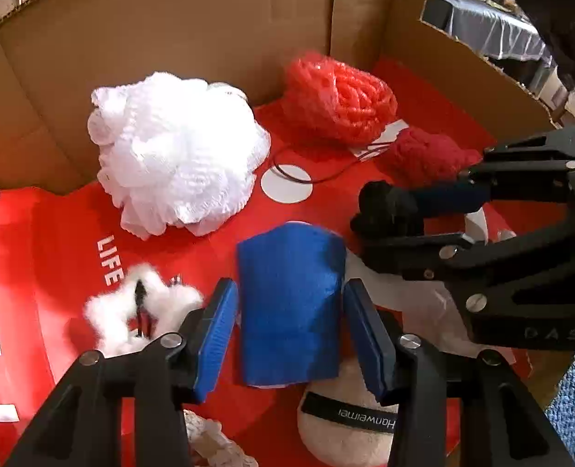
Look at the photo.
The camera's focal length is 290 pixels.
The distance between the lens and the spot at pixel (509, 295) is 6.4 cm.
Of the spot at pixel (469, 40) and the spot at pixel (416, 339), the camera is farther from the spot at pixel (469, 40).
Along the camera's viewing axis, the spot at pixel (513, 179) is 10.4 cm out.
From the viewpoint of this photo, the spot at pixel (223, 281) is 11.6 cm away.
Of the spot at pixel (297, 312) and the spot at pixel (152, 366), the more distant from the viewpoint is the spot at pixel (297, 312).
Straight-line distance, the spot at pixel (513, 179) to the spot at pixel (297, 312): 12.0 cm.
